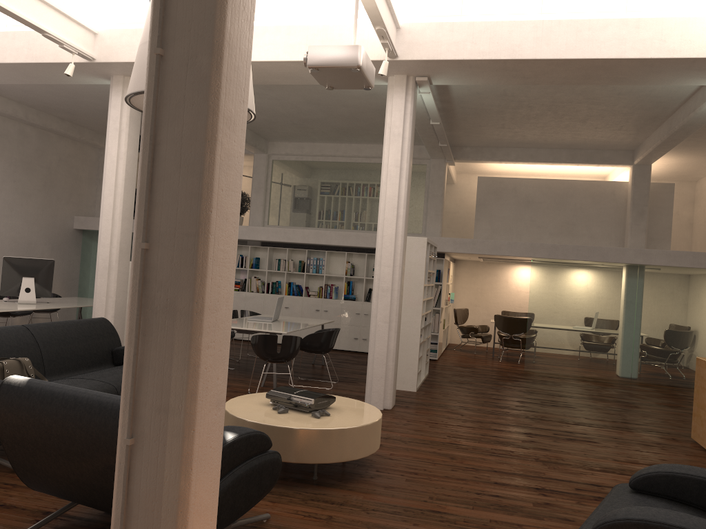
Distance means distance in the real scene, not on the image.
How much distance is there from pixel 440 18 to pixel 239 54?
6.08 metres

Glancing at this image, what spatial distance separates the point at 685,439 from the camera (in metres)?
8.61

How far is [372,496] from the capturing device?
18.1 feet

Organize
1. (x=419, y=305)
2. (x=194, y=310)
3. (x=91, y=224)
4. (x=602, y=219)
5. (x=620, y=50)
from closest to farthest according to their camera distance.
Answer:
1. (x=194, y=310)
2. (x=620, y=50)
3. (x=419, y=305)
4. (x=602, y=219)
5. (x=91, y=224)

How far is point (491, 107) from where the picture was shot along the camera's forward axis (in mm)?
11672

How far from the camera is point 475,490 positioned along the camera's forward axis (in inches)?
232

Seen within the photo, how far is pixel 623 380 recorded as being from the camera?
13.8m

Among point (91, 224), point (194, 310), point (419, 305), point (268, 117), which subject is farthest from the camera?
point (91, 224)

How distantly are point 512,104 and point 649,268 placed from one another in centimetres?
538

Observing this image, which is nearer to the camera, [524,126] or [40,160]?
[524,126]

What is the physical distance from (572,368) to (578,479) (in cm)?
807

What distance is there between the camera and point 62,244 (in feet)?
53.5

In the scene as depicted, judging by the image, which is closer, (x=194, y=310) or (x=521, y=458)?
(x=194, y=310)

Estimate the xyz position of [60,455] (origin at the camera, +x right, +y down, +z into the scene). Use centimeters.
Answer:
(-187, 122, 391)

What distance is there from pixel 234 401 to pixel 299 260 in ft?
32.0

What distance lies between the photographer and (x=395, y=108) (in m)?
9.13

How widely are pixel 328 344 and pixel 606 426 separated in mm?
4508

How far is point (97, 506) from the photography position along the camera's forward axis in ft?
13.3

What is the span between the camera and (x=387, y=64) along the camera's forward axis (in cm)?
798

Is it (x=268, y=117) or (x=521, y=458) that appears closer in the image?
(x=521, y=458)

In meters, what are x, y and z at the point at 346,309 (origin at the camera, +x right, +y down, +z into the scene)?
(-0.16, 1.13, 15.32)

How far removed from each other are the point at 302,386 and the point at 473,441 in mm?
3583

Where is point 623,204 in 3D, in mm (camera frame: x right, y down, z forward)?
(6595, -1453, 14900)
